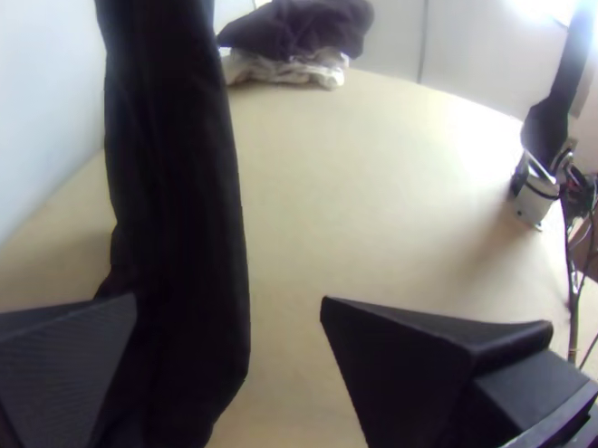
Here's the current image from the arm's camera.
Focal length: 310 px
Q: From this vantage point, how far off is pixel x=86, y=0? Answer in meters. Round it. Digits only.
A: 0.39
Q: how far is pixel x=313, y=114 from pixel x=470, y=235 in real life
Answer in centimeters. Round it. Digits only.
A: 32
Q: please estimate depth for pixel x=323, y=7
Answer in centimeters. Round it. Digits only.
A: 47
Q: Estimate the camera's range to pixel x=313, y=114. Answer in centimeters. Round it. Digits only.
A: 51
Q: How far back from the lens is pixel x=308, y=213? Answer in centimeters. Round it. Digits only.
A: 37
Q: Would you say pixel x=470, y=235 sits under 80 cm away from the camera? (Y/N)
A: Y
